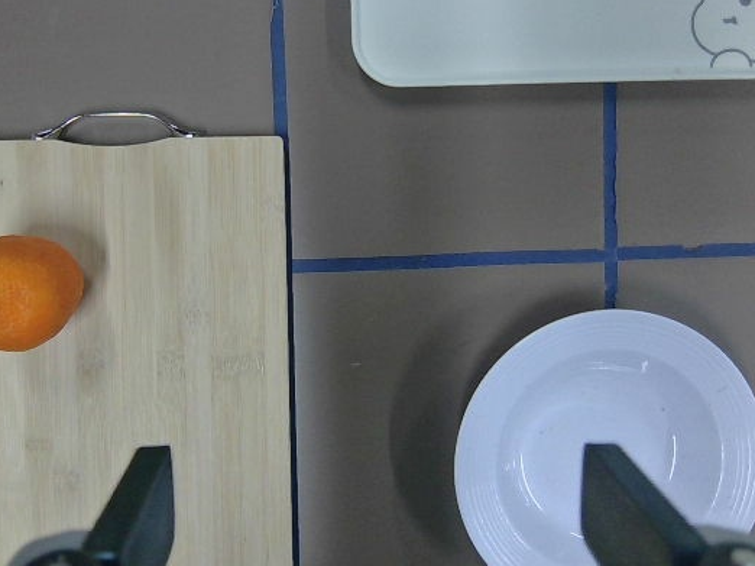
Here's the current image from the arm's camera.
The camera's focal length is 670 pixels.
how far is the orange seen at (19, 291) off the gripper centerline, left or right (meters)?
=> Just about 0.198 meters left.
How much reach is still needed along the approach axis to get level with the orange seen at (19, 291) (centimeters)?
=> Approximately 24.9 centimeters.
